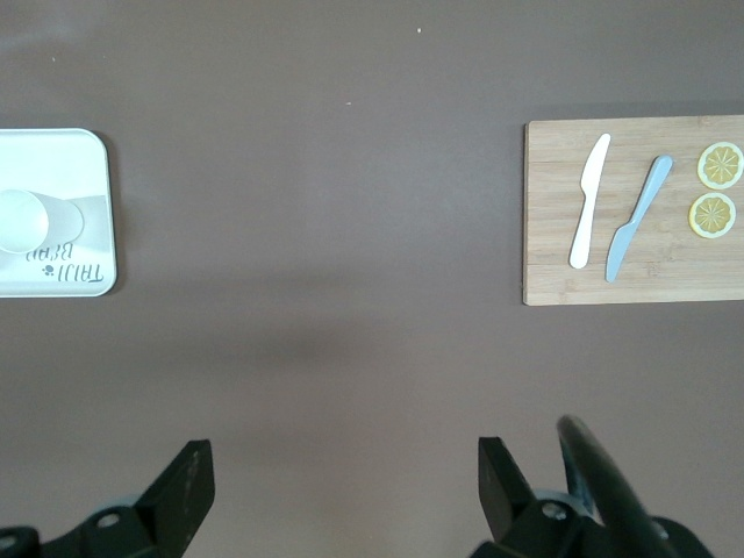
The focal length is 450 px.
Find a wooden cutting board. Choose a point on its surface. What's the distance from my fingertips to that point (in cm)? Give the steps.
Where the fingertips would meet: at (345, 444), depth ~ 16.4 cm
Wooden cutting board: at (670, 264), depth ~ 59.1 cm
Ahead = object depth - fingertip depth = 59.1 - 16.4 = 42.7 cm
Right of the fingertips ~ 40.2 cm
Down from the fingertips ~ -8.1 cm
Total distance = sqrt(ahead**2 + right**2 + down**2) = sqrt(42.7**2 + 40.2**2 + (-8.1)**2) = 59.2 cm
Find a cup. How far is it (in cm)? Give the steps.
Position in the image: (35, 220)
Edges: (41, 194), (41, 245)
Span in pixels = 245 - 194 = 51 px
True span ~ 6.1 cm
Distance = focal length * true span / span in pixels = 450 * 6.1 / 51 = 53.8 cm
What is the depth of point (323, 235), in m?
0.60
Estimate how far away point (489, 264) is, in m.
0.60
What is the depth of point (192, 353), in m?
0.62
